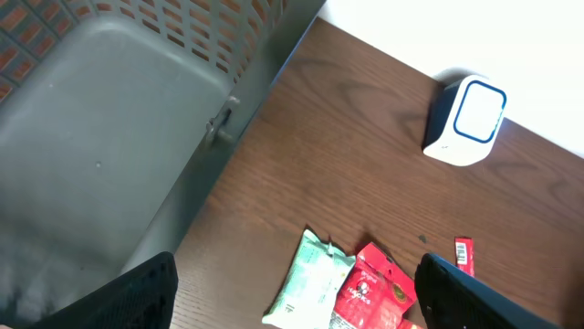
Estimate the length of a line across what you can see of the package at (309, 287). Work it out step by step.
Physical size ≈ 7.0 cm
Edges: (286, 277), (335, 300)
Size in pixels = √((335 - 286)² + (300 - 277)²) = 54 px
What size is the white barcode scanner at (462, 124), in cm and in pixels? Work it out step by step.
Physical size ≈ 14.1 cm
Edges: (448, 163), (480, 77)
Size in pixels = √((480 - 448)² + (163 - 77)²) = 92 px
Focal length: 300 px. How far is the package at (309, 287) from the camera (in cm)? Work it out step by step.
Depth = focal length × physical size / size in pixels = 300 × 7.0 / 54 = 38.9 cm
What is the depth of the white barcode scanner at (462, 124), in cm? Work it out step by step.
Depth = focal length × physical size / size in pixels = 300 × 14.1 / 92 = 46.0 cm
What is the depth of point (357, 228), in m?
0.448
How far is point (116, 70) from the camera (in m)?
0.382
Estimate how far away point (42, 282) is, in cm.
32.6
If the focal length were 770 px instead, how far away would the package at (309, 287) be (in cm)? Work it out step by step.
Depth = focal length × physical size / size in pixels = 770 × 7.0 / 54 = 99.8 cm
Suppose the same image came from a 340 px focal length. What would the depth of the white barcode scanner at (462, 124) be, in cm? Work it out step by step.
Depth = focal length × physical size / size in pixels = 340 × 14.1 / 92 = 52.1 cm
